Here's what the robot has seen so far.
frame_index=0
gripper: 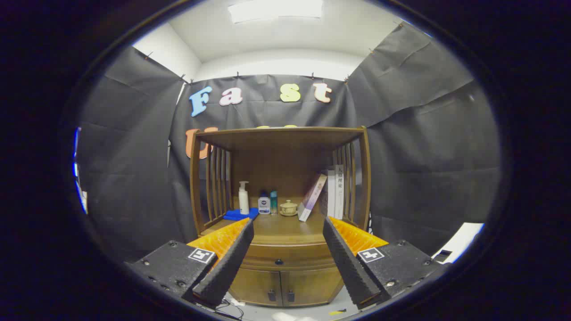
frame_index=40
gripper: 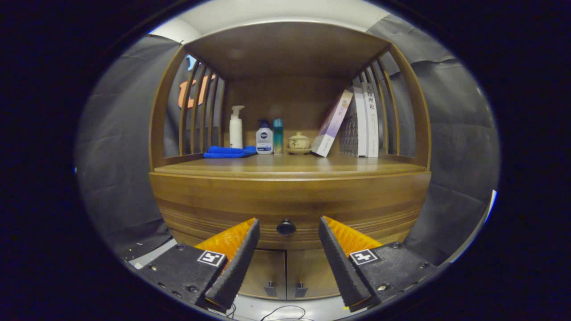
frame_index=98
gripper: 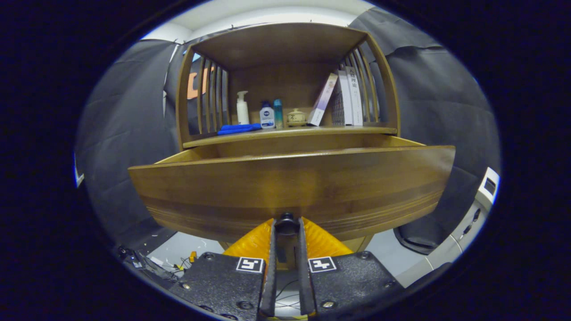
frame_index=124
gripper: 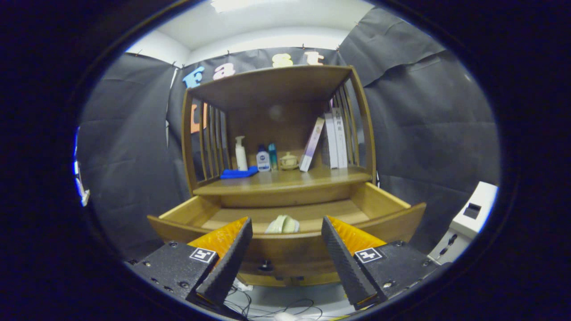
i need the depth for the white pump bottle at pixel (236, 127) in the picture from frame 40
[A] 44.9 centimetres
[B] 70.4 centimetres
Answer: A
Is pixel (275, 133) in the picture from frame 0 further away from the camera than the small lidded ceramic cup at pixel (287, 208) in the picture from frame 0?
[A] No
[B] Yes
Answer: A
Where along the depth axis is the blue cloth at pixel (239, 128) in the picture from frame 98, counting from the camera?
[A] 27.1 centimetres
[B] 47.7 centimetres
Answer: B
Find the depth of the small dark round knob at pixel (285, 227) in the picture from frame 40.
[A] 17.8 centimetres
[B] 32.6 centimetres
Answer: A
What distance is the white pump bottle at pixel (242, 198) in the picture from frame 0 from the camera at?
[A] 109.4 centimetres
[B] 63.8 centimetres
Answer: B
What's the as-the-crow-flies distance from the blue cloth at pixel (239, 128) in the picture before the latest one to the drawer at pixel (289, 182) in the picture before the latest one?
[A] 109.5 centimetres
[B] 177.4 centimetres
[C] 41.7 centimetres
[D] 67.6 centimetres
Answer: C
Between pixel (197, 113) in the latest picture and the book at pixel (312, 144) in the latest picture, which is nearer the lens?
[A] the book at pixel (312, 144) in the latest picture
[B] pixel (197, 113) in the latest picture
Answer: A
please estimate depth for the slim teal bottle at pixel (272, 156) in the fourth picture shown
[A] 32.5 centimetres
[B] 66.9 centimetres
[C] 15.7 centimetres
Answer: B
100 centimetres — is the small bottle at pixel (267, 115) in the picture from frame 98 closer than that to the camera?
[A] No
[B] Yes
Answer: B
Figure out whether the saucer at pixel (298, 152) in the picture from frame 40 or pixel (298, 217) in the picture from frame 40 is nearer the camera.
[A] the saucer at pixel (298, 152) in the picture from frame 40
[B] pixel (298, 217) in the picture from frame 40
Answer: B
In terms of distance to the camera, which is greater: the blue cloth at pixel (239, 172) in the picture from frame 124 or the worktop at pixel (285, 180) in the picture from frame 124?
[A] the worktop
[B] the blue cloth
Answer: B
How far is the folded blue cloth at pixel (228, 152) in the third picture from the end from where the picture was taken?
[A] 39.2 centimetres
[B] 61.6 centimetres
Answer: A
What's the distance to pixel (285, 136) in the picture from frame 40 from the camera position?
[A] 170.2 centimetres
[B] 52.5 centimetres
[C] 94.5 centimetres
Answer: B
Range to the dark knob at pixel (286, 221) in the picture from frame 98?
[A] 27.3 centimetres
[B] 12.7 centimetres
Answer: B
